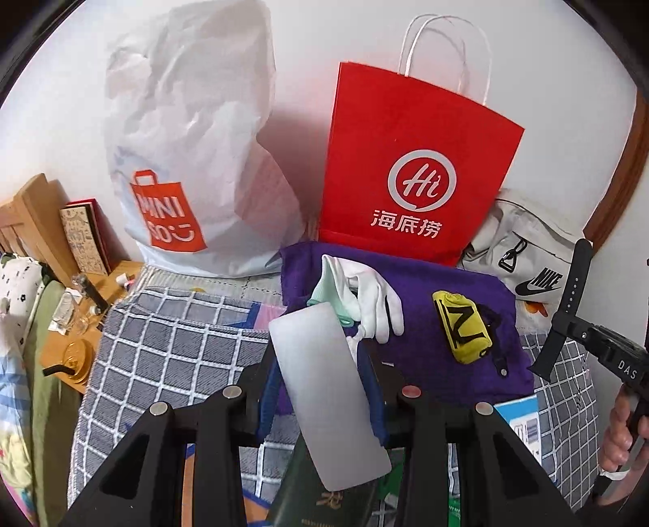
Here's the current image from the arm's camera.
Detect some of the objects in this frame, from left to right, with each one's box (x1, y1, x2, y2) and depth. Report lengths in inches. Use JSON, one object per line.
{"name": "red paper bag", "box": [131, 169, 206, 253], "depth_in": 7.9}
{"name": "purple cloth", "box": [281, 242, 534, 406], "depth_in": 11.3}
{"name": "red paper bag", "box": [319, 62, 524, 266], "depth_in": 9.7}
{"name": "white glove", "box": [322, 255, 404, 343], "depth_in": 10.9}
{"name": "yellow black pouch", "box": [432, 291, 493, 364], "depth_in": 11.2}

